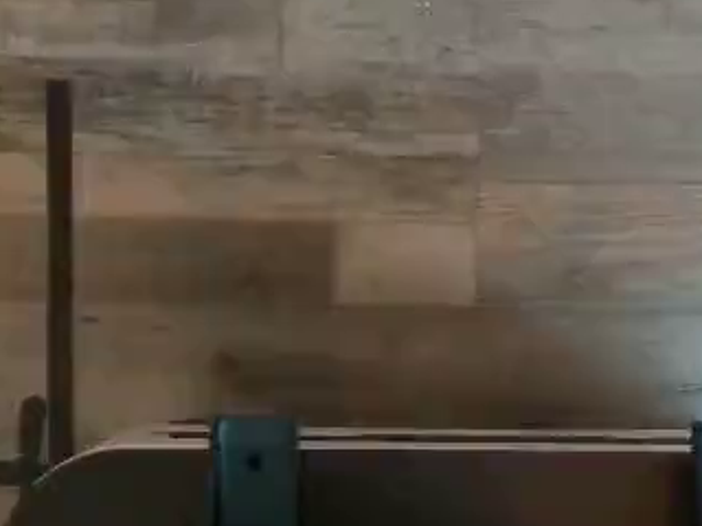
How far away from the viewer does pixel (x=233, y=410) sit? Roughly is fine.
1.00 metres
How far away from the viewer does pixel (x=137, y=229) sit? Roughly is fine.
1.00 metres
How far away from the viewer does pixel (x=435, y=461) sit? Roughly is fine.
0.66 metres
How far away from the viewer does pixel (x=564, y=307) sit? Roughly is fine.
0.98 metres
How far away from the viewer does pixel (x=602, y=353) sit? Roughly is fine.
0.98 metres
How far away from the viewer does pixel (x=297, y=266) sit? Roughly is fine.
0.99 metres
